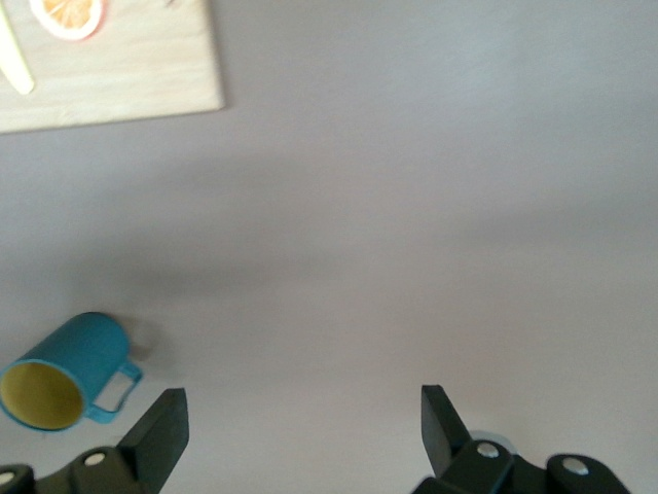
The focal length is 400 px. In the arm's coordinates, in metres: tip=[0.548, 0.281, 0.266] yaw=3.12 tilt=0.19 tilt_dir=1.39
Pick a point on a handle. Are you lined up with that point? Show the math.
Handle: pixel (101, 416)
Where the gripper would land: (325, 229)
Offset right in the image ≈ -0.253 m
Offset up in the image ≈ -0.201 m
Image right, in the arm's axes = (cos(yaw), sin(yaw)) = (cos(3.12), sin(3.12)) = (-1.000, 0.022)
Image up, in the arm's axes = (-sin(yaw), cos(yaw)) = (-0.022, -1.000)
Move = offset right * image right + offset up * image up = -0.253 * (-1.000, 0.022) + (-0.201) * (-0.022, -1.000) = (0.257, 0.195) m
Target = tip + move = (0.548, 0.281) + (0.257, 0.195) = (0.805, 0.476) m
Length of the move = sqrt(0.257^2 + 0.195^2) = 0.323 m
Lined up (within 0.02 m)? 0.323 >= 0.02, so no
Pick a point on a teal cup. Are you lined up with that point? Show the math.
Teal cup: pixel (51, 386)
Where the gripper would land: (325, 229)
Offset right in the image ≈ -0.281 m
Offset up in the image ≈ -0.145 m
Image right, in the arm's axes = (cos(yaw), sin(yaw)) = (cos(3.12), sin(3.12)) = (-1.000, 0.022)
Image up, in the arm's axes = (-sin(yaw), cos(yaw)) = (-0.022, -1.000)
Move = offset right * image right + offset up * image up = -0.281 * (-1.000, 0.022) + (-0.145) * (-0.022, -1.000) = (0.284, 0.139) m
Target = tip + move = (0.548, 0.281) + (0.284, 0.139) = (0.832, 0.420) m
Length of the move = sqrt(0.284^2 + 0.139^2) = 0.316 m
Lined up (within 0.02 m)? 0.316 >= 0.02, so no
